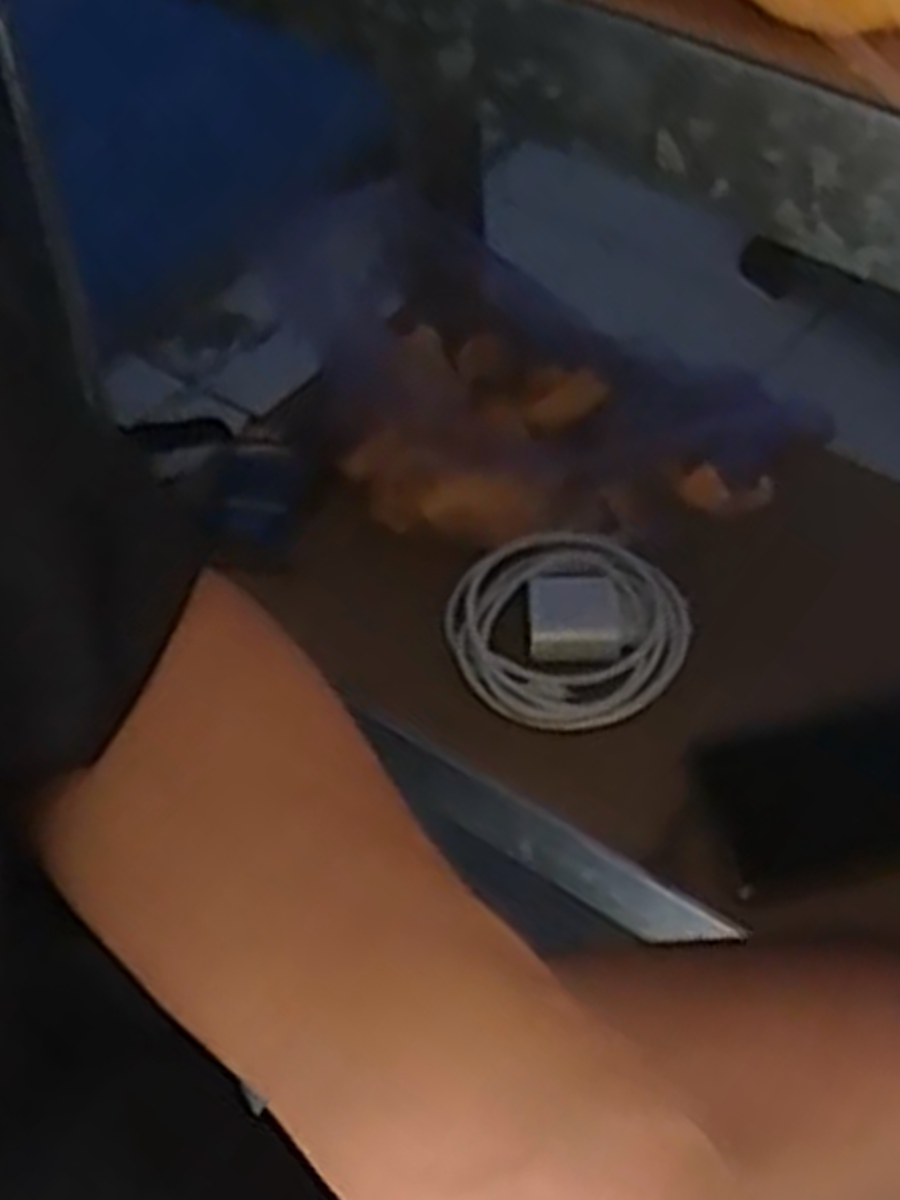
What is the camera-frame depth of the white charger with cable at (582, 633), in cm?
75.3
